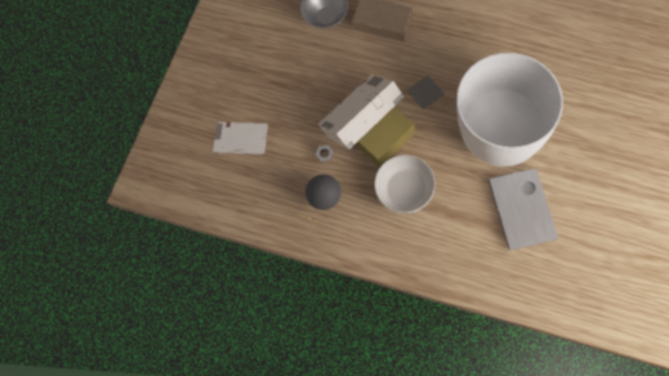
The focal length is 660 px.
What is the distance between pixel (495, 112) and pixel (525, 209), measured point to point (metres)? 0.17 m
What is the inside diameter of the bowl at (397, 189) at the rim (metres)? 0.09 m
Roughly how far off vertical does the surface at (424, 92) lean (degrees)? 90 deg
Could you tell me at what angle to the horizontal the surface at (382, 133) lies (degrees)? 0 deg
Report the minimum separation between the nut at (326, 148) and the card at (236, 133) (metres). 0.09 m
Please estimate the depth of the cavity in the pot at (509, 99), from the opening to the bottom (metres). 0.10 m
